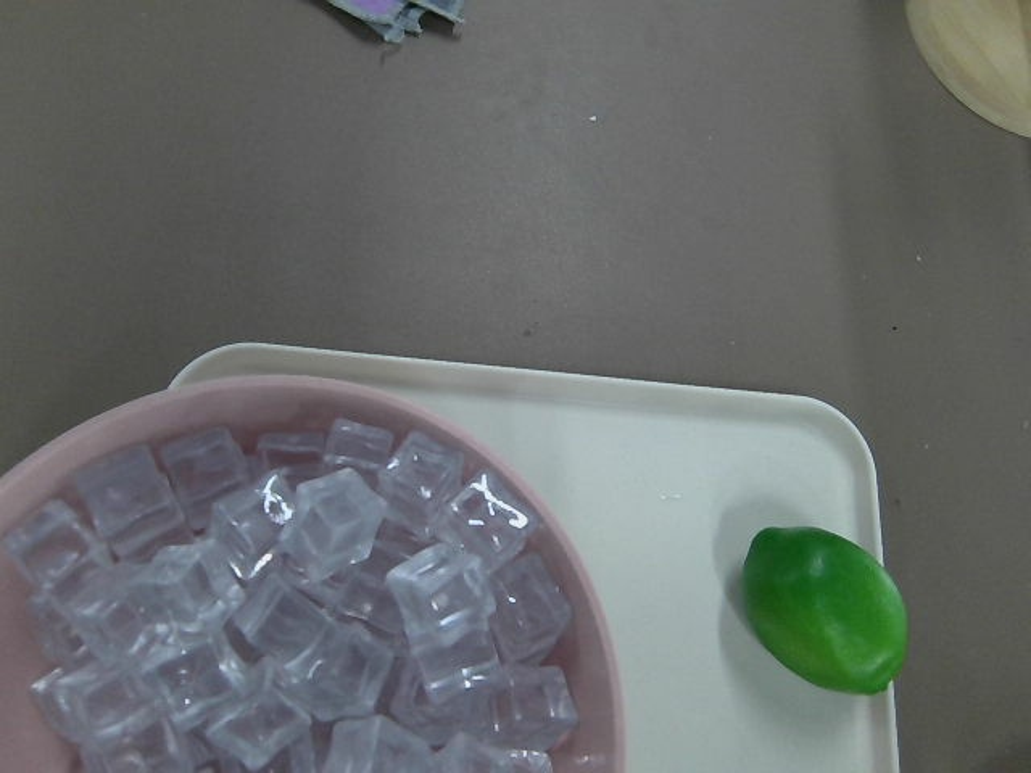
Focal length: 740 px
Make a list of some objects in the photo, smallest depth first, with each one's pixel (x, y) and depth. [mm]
1. clear ice cube: [47, 545]; 217 mm
2. clear ice cube: [337, 519]; 219 mm
3. clear ice cube: [442, 588]; 222 mm
4. clear ice cube: [132, 506]; 225 mm
5. clear ice cube: [532, 707]; 226 mm
6. clear ice cube: [532, 611]; 227 mm
7. clear ice cube: [248, 524]; 228 mm
8. clear ice cube: [485, 519]; 228 mm
9. clear ice cube: [260, 723]; 229 mm
10. clear ice cube: [422, 472]; 229 mm
11. clear ice cube: [276, 619]; 229 mm
12. clear ice cube: [345, 672]; 230 mm
13. clear ice cube: [361, 448]; 231 mm
14. pink bowl: [250, 406]; 233 mm
15. clear ice cube: [205, 466]; 234 mm
16. clear ice cube: [298, 456]; 239 mm
17. white tray: [662, 491]; 328 mm

